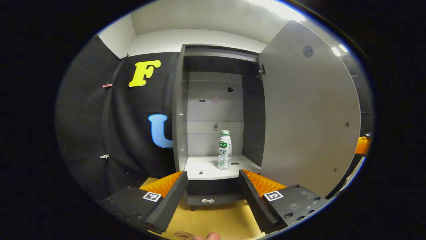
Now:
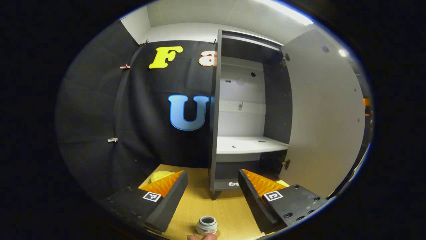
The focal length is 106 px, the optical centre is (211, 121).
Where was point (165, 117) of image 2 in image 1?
[148, 136]
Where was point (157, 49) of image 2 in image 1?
[136, 64]
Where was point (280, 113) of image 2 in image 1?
[255, 134]
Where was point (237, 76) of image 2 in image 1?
[211, 93]
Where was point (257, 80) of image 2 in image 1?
[234, 95]
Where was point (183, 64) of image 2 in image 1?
[161, 80]
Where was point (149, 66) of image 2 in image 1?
[129, 85]
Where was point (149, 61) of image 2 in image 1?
[129, 78]
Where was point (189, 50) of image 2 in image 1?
[167, 64]
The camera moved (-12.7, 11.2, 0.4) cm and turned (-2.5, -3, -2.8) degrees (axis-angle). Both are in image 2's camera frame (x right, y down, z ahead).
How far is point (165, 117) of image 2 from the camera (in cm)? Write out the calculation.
In image 1: (148, 136)
Lens distortion: too large to triangulate
Estimated depth ≈ 76.5 cm
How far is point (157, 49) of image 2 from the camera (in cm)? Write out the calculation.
In image 1: (136, 64)
Lens distortion: too large to triangulate
Estimated depth ≈ 73.3 cm
